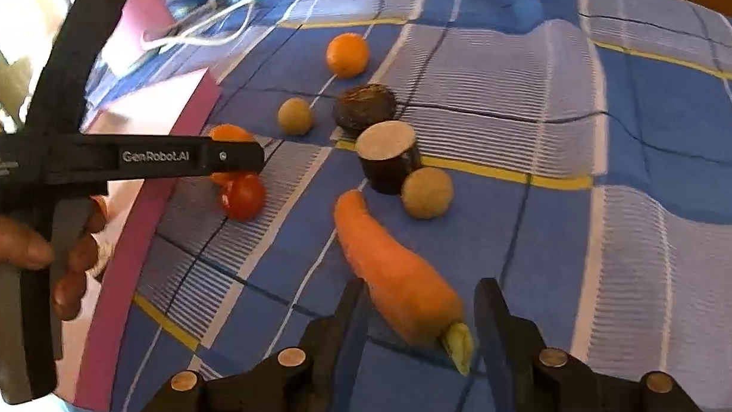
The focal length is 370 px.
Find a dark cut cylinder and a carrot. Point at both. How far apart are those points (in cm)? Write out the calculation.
Dark cut cylinder: at (387, 149), depth ~ 19.7 cm
Carrot: at (414, 299), depth ~ 14.0 cm
Offset across the image ~ 6.7 cm
Depth offset = 19.7 - 14.0 = 5.7 cm
Total distance = sqrt(offset across the image**2 + depth offset**2) = sqrt(6.7**2 + 5.7**2) = 8.8 cm
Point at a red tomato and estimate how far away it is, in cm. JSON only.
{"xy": [242, 197], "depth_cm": 20.3}
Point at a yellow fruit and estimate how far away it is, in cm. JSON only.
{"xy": [347, 52], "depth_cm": 27.3}
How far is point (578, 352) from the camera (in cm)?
13.8
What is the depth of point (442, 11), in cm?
32.0
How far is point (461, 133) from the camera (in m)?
0.231
